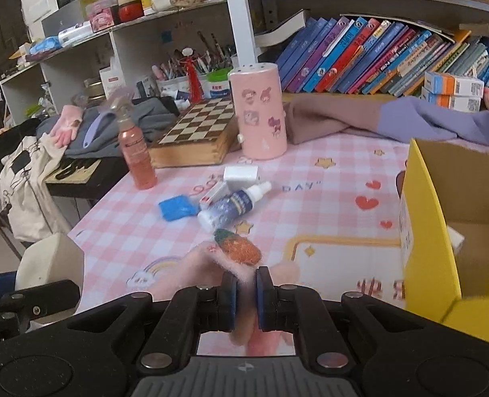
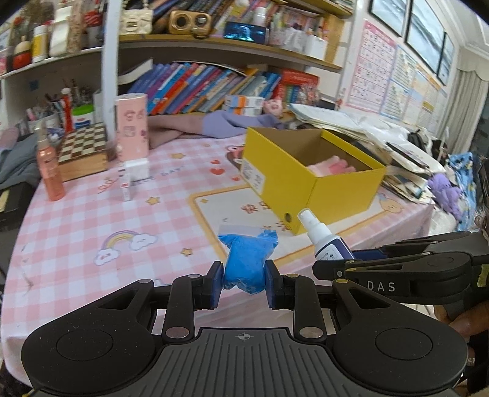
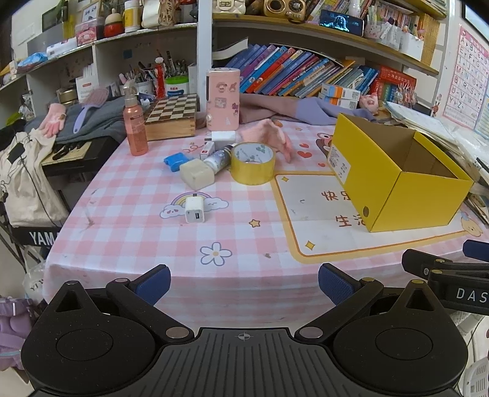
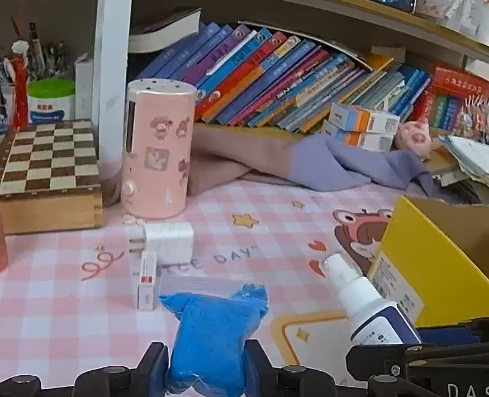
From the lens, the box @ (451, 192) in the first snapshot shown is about 31.6 cm away.
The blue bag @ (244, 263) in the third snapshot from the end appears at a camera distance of 14.1 cm.
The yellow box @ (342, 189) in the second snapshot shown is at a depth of 37.6 cm.
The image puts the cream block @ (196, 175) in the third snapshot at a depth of 36.7 cm.
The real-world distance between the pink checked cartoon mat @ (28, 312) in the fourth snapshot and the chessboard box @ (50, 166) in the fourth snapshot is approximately 22.4 cm.
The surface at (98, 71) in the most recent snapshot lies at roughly 60.7 cm from the camera.
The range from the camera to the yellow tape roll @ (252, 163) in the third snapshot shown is 38.1 cm.
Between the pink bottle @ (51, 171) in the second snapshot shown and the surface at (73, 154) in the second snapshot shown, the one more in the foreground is the pink bottle @ (51, 171) in the second snapshot shown.
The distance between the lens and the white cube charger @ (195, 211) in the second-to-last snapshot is 31.2 cm.
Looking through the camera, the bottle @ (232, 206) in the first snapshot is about 40.1 cm away.
